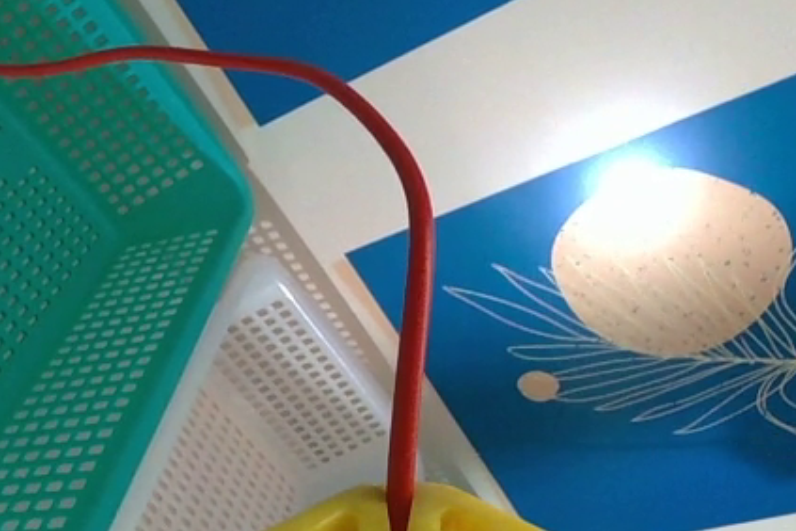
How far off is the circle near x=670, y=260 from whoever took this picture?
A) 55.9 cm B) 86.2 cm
A
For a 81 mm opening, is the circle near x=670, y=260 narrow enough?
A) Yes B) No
B
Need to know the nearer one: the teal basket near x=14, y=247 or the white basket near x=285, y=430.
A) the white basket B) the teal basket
B
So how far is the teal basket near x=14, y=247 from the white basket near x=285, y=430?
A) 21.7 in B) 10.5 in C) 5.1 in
B
